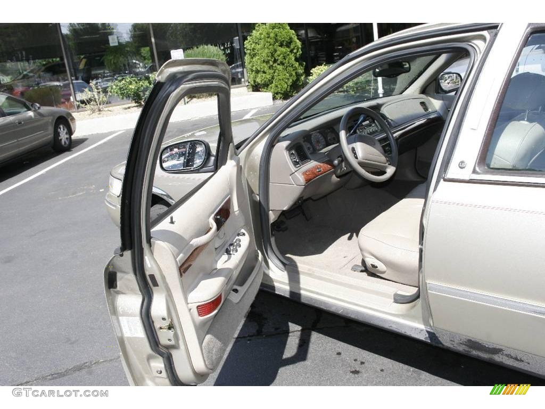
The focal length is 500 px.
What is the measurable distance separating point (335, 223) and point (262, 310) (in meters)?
0.96

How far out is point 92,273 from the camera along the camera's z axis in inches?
171

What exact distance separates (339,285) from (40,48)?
44.6ft

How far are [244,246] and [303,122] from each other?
139cm

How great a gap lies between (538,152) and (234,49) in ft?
47.7

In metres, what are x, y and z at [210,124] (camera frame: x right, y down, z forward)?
(-1.35, -1.74, 10.93)

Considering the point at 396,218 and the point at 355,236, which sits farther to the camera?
the point at 355,236

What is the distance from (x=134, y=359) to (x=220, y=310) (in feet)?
1.43

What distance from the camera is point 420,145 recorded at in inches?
162

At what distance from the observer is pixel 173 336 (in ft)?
6.96

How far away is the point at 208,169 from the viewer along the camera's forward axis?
2.91 meters

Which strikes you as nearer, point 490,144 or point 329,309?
point 490,144

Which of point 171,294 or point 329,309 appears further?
point 329,309

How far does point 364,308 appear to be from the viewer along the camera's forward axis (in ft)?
8.51

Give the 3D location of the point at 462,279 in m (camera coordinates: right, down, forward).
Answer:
(0.78, 0.31, 2.06)

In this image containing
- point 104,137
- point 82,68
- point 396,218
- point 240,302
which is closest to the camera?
point 240,302

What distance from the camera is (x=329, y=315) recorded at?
338 cm

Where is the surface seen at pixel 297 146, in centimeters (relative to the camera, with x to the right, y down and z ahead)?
(17, -40, 343)

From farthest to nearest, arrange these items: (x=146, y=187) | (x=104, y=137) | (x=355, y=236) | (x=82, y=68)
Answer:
(x=82, y=68) > (x=104, y=137) > (x=355, y=236) > (x=146, y=187)

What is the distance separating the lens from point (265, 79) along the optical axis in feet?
44.9

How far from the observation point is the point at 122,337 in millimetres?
2150

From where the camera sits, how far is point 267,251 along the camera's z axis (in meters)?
3.08

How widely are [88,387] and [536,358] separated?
2.34 meters
